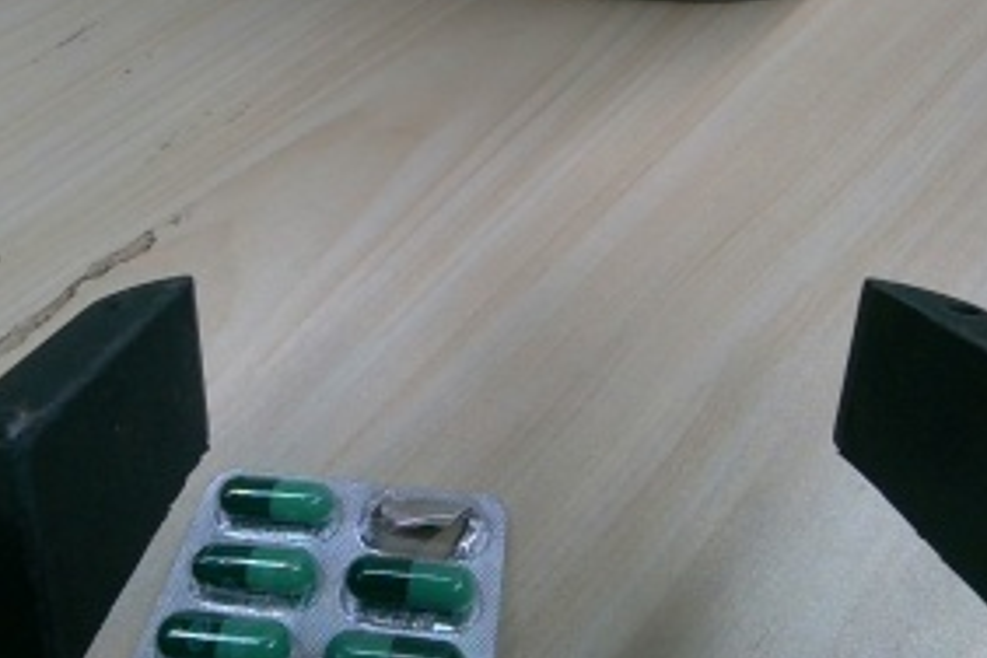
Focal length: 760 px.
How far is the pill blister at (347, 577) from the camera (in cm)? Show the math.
Real span ≈ 5.5 cm
Opposite edges: (169, 577), (498, 577)
Span in pixels = 498 − 169 = 329 px
Depth = focal length × real span ÷ span in pixels = 760 × 5.5 ÷ 329 = 12.7 cm
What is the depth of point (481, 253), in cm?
17.0
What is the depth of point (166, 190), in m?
0.187
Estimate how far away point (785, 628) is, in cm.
12.6
